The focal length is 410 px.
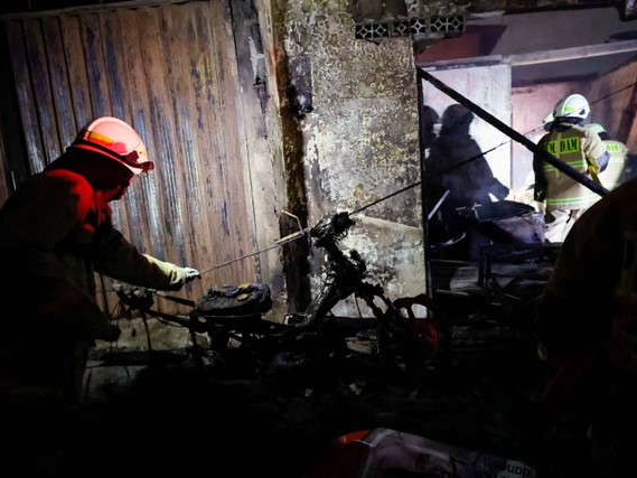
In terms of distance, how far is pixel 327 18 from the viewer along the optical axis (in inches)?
164

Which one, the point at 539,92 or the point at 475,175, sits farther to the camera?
the point at 539,92

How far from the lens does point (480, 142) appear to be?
1085 centimetres

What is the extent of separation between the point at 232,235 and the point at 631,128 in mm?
13848

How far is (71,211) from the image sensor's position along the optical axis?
2.75m

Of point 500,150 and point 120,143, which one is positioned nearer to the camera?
point 120,143

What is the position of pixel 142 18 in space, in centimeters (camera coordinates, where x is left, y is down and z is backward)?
(191, -240, -456)

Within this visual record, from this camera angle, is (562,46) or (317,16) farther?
(562,46)

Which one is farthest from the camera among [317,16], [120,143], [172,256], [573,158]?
[573,158]

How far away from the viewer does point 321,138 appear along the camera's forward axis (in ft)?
14.3

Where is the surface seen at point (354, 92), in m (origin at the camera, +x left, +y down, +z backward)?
(-0.37, -1.51, -4.24)

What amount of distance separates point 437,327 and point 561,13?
16.9m

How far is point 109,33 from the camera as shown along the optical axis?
15.1 feet

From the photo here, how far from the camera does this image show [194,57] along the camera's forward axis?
4585 mm

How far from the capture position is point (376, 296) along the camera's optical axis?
13.9 feet

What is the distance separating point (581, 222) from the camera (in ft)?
5.57

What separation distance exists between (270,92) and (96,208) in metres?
2.15

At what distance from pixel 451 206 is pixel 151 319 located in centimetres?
799

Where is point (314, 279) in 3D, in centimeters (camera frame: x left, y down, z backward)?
(5, 46, -468)

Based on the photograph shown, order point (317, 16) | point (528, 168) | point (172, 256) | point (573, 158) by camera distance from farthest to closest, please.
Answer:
point (528, 168) → point (573, 158) → point (172, 256) → point (317, 16)

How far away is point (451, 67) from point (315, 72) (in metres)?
7.47

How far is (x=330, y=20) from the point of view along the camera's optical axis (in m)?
4.16

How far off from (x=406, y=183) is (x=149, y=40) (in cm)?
320
